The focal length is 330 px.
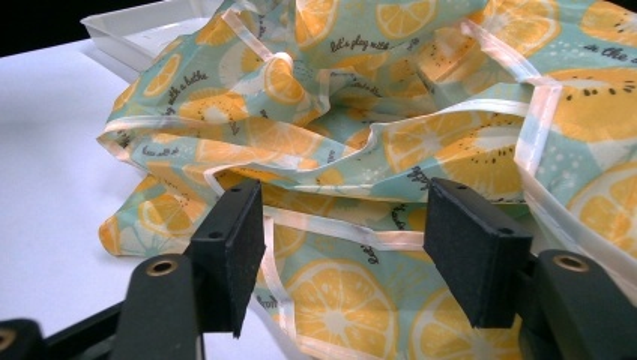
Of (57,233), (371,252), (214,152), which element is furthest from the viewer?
(57,233)

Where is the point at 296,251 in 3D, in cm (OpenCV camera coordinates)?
(-1.0, 3.3, 14.9)

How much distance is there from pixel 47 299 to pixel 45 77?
1.186 feet

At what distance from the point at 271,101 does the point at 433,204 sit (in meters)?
0.122

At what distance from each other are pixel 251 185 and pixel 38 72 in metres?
0.477

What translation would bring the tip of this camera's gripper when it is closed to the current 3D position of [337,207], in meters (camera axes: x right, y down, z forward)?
(0.001, 0.007, 0.046)

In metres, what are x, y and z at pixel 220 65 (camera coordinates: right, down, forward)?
(-0.059, -0.070, 0.198)

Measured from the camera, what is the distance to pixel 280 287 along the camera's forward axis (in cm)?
13.9

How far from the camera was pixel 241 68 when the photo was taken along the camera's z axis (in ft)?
0.652

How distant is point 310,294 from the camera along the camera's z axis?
0.467ft

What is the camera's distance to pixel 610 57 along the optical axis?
0.372 ft

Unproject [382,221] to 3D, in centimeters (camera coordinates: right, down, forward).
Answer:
(3.0, 2.0, 15.5)

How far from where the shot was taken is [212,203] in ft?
0.538

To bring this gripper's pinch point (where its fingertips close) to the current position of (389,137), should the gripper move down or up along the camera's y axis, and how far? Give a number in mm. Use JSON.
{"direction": "up", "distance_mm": 26}

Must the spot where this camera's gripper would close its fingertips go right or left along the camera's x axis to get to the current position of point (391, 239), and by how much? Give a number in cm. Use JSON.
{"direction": "right", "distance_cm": 2.1}

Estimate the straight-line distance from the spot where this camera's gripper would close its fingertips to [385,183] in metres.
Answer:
0.021

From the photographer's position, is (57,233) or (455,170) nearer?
(455,170)

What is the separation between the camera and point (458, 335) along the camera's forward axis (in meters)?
0.117

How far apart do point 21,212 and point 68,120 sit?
130 millimetres

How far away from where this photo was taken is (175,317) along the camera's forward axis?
5.3 centimetres

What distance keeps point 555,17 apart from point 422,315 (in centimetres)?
13.4

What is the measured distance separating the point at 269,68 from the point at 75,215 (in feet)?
0.502

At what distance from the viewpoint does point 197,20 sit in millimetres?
563

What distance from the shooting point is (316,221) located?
14.8 centimetres

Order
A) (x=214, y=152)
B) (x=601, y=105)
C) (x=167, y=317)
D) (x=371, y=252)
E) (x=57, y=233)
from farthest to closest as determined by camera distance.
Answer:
(x=57, y=233) > (x=214, y=152) > (x=371, y=252) > (x=601, y=105) > (x=167, y=317)

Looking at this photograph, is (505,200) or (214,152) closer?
(505,200)
